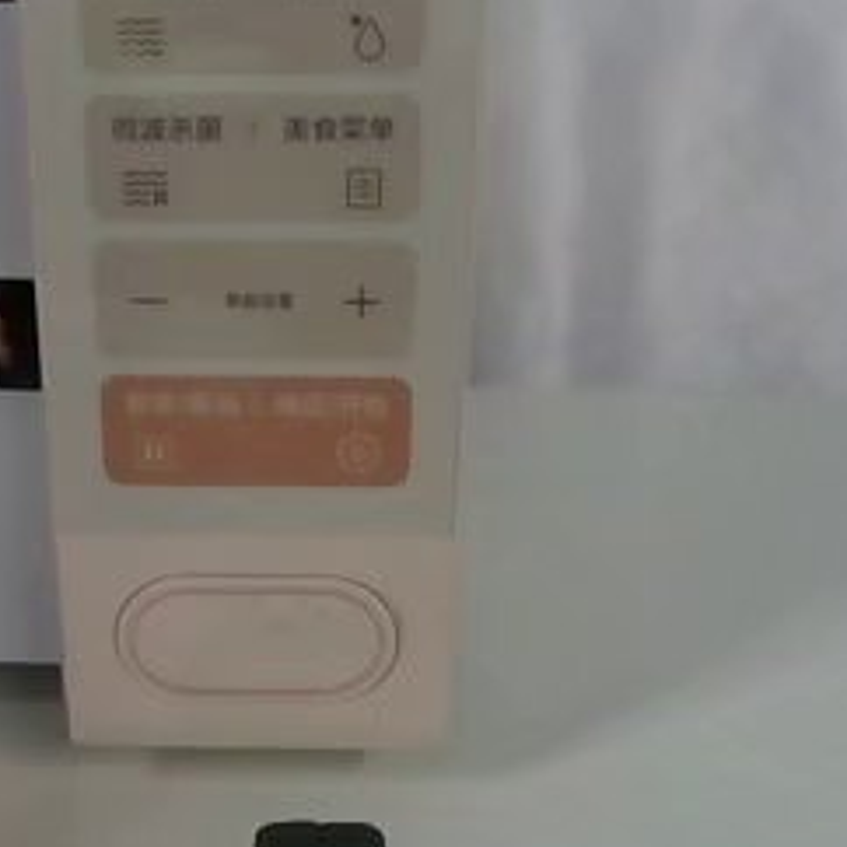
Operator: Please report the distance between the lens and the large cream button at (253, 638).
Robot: Looks like 281 millimeters.
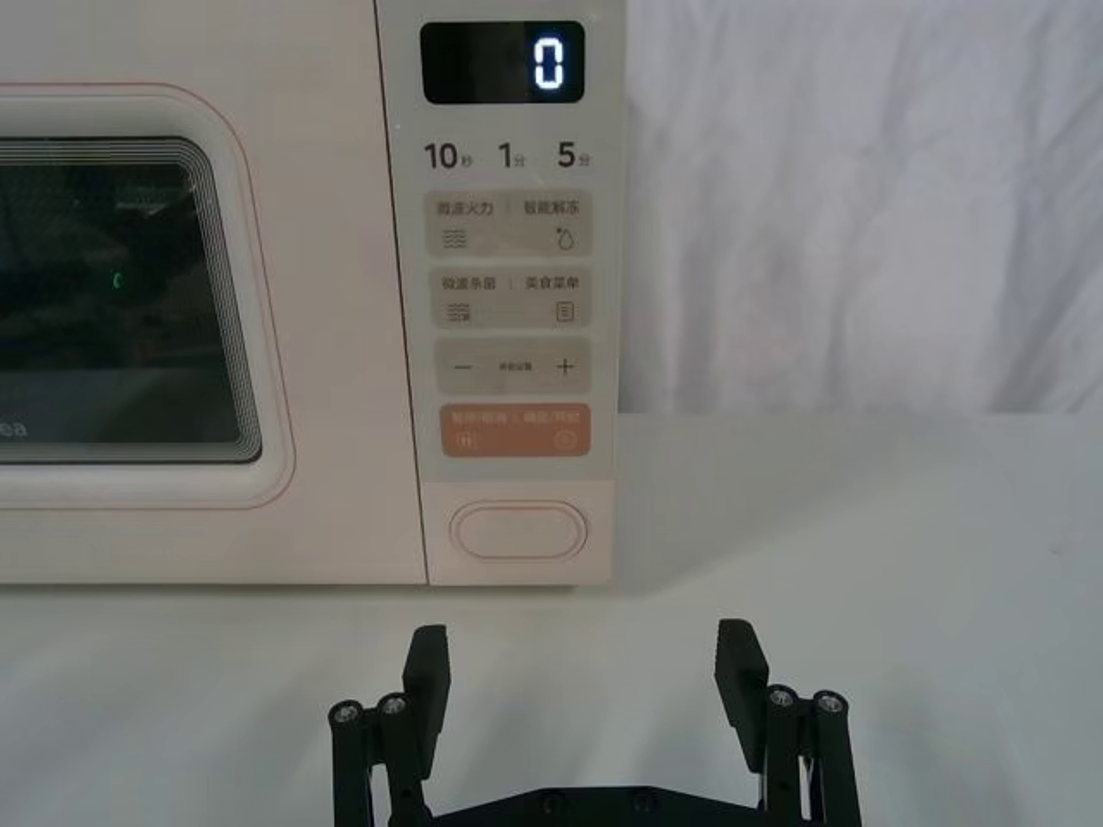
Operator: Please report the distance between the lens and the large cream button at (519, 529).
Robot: Looks like 285 millimeters.
